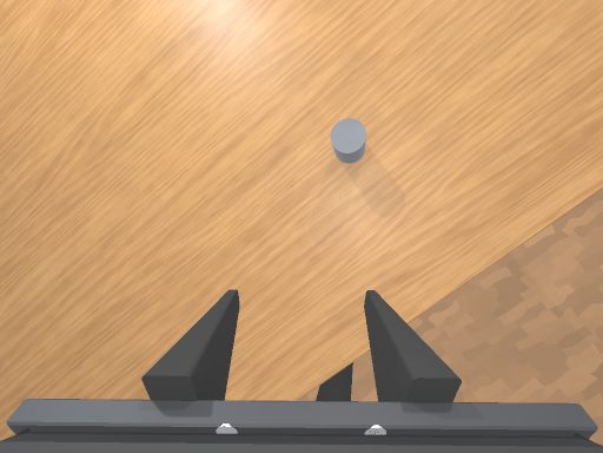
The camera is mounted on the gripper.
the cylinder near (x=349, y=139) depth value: 33 centimeters
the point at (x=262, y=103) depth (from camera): 41 centimeters
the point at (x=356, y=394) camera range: 121 centimeters
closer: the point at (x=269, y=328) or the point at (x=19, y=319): the point at (x=269, y=328)
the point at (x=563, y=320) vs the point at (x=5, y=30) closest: the point at (x=5, y=30)
